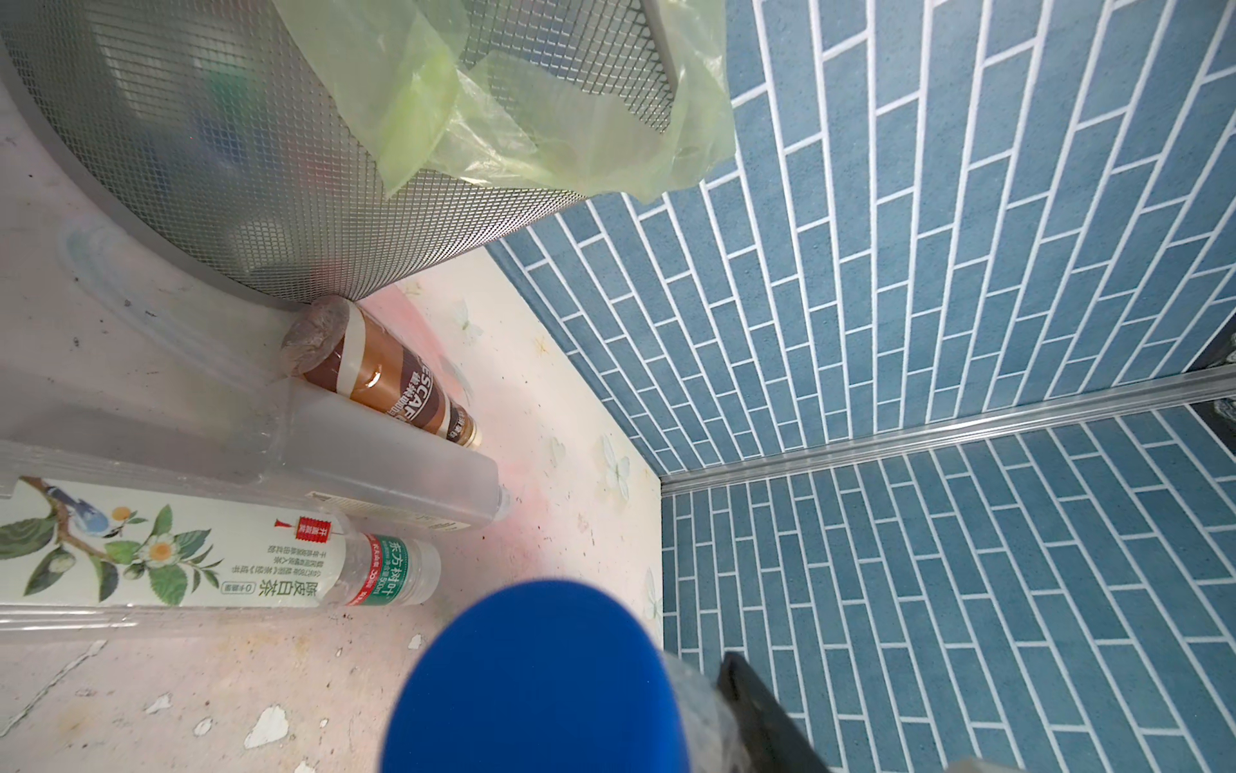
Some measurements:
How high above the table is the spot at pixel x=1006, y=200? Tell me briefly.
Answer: Its height is 547 mm.
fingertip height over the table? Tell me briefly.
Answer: I'd estimate 247 mm.
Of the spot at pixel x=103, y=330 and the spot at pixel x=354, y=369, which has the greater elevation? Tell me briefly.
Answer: The spot at pixel x=354, y=369 is higher.
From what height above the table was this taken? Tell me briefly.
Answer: It's 297 mm up.
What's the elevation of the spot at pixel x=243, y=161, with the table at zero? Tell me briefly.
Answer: Its height is 103 mm.
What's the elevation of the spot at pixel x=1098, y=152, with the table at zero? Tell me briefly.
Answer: It's 612 mm up.
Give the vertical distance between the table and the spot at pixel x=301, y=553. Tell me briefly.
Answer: Its height is 60 mm.
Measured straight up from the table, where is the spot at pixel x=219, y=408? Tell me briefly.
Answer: Its height is 0 mm.
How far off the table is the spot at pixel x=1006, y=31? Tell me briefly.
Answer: It's 518 mm up.
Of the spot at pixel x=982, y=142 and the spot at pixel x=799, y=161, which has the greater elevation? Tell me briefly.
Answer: The spot at pixel x=982, y=142 is higher.
